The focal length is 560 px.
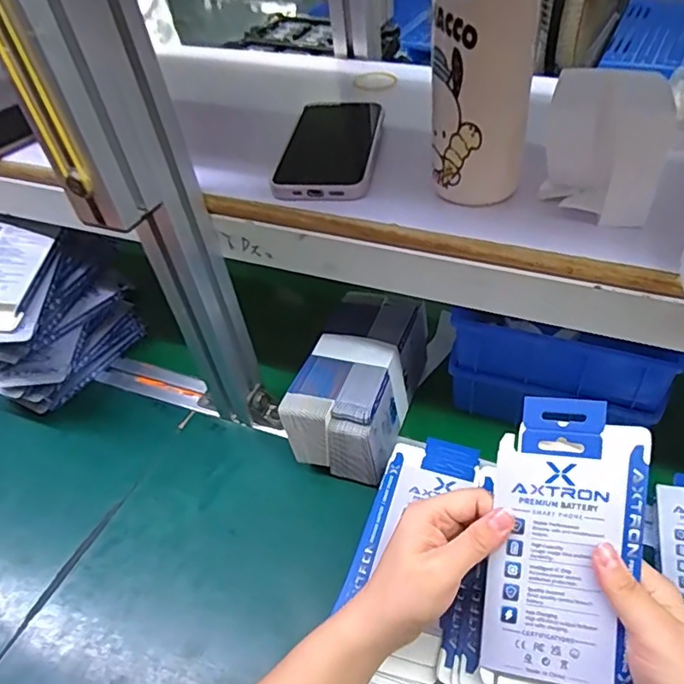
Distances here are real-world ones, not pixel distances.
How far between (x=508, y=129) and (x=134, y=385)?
0.47 meters

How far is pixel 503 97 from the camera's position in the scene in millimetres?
371

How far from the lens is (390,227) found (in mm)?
411

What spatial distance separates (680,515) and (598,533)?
0.17 m

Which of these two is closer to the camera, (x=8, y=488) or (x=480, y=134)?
(x=480, y=134)

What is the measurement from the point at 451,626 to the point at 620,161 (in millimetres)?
329

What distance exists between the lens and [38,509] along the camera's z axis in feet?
1.83

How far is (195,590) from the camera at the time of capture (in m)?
0.47

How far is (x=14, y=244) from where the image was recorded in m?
0.59

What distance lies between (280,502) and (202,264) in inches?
8.71

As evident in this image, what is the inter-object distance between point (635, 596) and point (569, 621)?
0.04m

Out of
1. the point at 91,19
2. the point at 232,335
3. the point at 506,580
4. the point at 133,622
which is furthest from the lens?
the point at 232,335

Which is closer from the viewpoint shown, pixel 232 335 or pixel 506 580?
pixel 506 580

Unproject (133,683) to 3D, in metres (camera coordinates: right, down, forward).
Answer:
(-0.160, 0.265, 0.413)

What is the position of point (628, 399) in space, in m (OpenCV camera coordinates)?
(0.251, 0.052, 0.462)

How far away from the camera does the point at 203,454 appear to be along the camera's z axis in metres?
0.57

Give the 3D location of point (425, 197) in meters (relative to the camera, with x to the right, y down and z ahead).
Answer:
(0.065, -0.103, 0.433)

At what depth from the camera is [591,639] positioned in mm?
293

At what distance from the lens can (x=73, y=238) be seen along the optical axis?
612 millimetres

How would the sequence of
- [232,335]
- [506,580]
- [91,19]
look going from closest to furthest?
[506,580] → [91,19] → [232,335]

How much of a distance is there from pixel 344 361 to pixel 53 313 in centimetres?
31.2

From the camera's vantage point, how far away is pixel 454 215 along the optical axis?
1.371 feet
